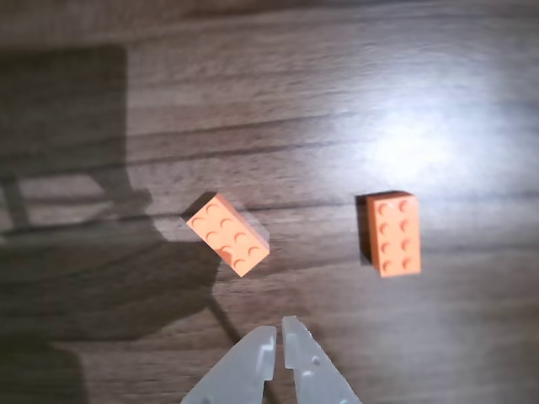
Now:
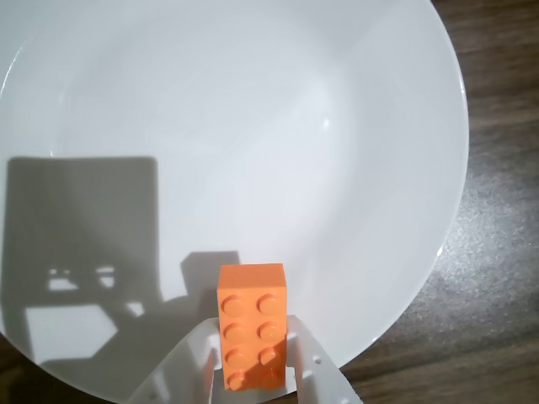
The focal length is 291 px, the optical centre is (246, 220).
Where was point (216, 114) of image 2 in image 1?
out of view
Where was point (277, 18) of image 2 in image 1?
out of view
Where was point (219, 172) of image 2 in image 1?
out of view
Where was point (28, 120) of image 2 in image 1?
out of view
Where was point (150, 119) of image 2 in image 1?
out of view
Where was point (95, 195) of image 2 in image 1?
out of view
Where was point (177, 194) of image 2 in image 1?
out of view
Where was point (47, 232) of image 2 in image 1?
out of view
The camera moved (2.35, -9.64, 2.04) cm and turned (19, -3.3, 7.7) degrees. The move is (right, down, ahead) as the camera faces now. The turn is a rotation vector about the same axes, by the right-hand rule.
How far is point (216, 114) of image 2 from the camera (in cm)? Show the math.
Same point in image 1: out of view, so can't triangulate
Depth by eye: about 11.9 cm
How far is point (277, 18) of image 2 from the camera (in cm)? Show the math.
Same point in image 1: out of view, so can't triangulate
Depth by eye: about 11.2 cm
